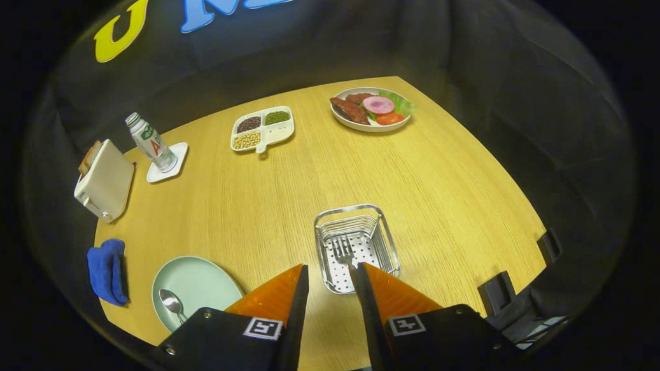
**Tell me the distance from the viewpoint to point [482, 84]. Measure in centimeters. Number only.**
44.4

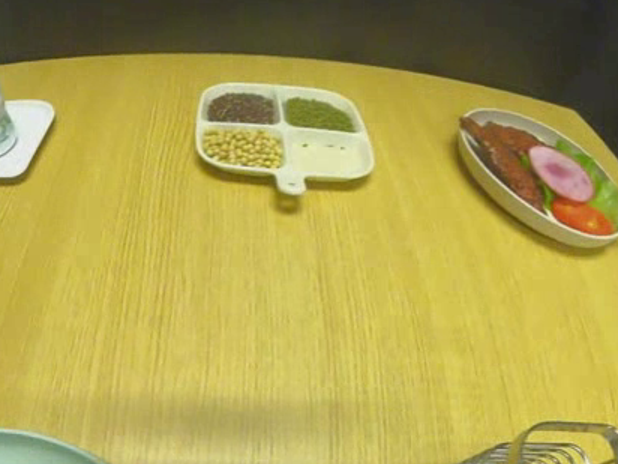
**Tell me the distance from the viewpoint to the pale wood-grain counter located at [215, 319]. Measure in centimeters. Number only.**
31.2

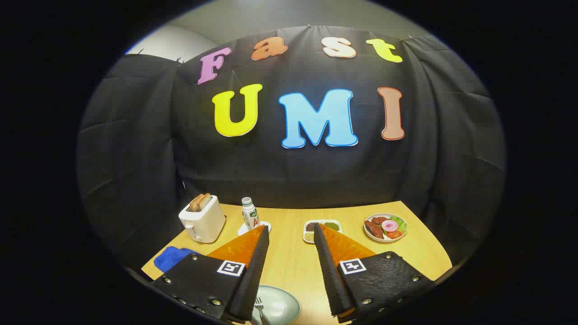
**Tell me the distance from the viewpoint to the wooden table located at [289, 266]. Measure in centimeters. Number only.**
39.6

